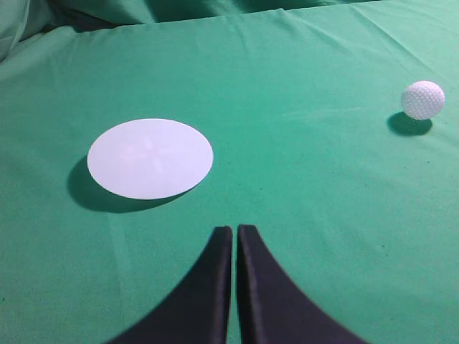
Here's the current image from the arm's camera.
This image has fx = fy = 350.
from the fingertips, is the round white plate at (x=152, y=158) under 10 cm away No
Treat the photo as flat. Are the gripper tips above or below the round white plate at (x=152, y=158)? In the photo, the gripper tips are below the round white plate at (x=152, y=158).
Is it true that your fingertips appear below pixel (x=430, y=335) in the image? No.
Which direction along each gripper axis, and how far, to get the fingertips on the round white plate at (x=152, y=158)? The gripper should go 7.9 cm to the left, 4.8 cm down and 21.9 cm forward.
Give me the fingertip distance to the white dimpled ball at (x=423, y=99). I'd put it at 31.5 cm.
